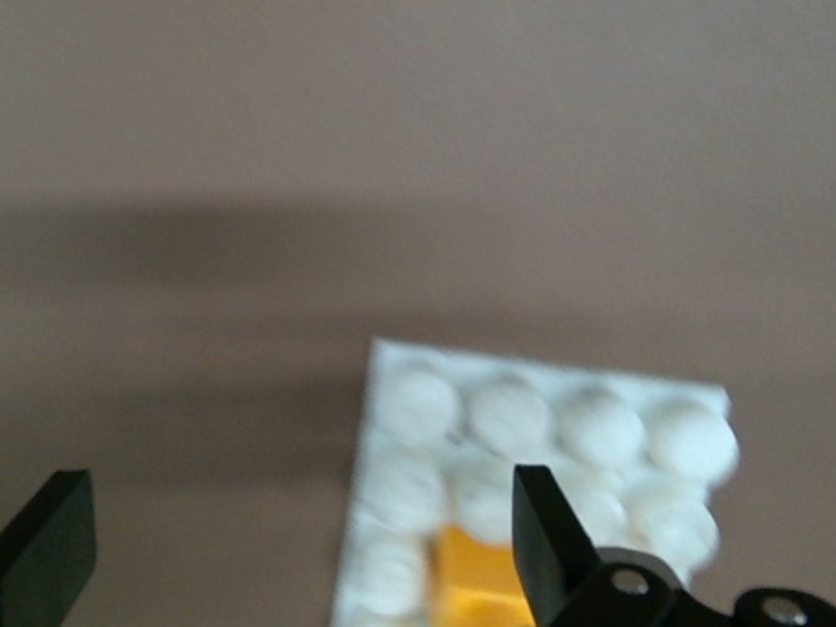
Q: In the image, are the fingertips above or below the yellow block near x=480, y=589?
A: above
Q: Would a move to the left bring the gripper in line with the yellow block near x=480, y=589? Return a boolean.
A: false
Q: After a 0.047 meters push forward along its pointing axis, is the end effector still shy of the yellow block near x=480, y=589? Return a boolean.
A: true
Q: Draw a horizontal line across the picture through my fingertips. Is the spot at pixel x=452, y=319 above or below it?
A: above
